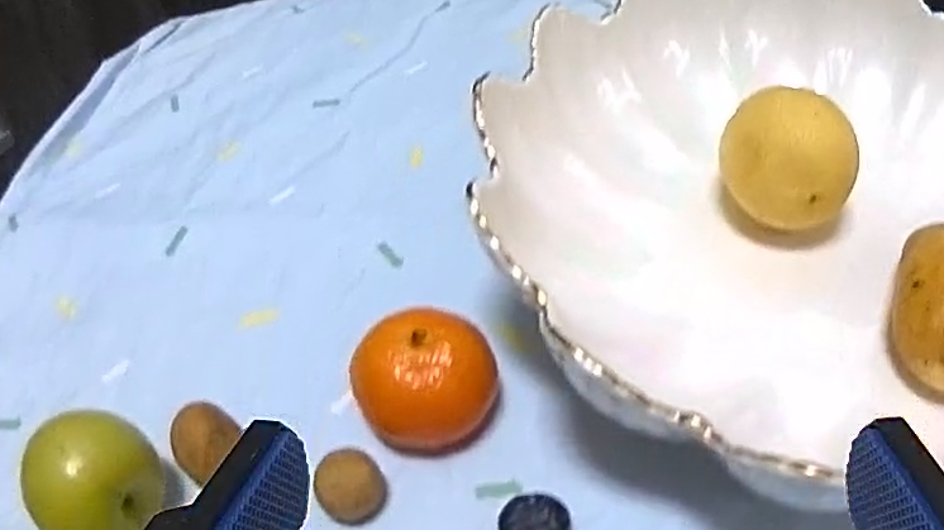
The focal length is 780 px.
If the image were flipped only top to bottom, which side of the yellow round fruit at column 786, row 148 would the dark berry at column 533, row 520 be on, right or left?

left

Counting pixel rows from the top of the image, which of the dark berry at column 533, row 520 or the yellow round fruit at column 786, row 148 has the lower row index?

the yellow round fruit

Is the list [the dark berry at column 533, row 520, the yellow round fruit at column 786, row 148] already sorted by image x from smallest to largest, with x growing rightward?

yes

